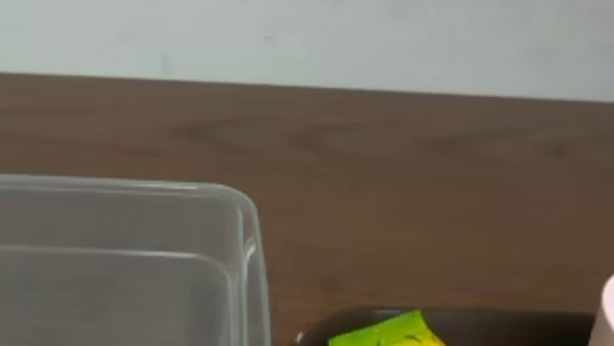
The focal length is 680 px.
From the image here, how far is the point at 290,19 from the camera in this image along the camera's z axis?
59.6 centimetres

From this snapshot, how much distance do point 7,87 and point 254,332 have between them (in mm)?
443

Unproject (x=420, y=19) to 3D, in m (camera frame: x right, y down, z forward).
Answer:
(0.095, -0.131, 0.604)

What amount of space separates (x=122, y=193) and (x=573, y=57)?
48.7 cm

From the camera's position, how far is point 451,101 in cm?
62.3

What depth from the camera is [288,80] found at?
62.4cm

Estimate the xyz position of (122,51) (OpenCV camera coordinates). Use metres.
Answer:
(-0.166, -0.109, 0.600)

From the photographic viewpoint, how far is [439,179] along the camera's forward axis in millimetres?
502

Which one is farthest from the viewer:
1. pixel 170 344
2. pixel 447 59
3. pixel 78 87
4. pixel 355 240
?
pixel 447 59

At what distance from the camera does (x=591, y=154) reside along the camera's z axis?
56.3cm

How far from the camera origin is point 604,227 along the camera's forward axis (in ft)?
1.537

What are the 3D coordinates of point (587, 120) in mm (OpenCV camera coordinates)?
(239, -44, 615)

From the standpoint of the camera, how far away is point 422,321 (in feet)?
1.114

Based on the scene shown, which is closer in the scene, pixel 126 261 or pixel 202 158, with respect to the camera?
pixel 126 261

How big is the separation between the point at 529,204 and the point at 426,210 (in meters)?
0.077

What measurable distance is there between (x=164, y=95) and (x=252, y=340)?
405 mm

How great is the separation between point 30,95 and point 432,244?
1.151ft

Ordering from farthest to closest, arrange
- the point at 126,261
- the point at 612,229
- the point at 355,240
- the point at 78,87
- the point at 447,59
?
the point at 447,59 → the point at 78,87 → the point at 612,229 → the point at 355,240 → the point at 126,261

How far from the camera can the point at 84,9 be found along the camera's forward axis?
57.9cm

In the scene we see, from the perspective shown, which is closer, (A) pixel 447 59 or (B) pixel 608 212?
(B) pixel 608 212

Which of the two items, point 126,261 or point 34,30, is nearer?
point 126,261

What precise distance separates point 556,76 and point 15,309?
0.516m

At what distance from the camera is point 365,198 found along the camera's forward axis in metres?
0.468
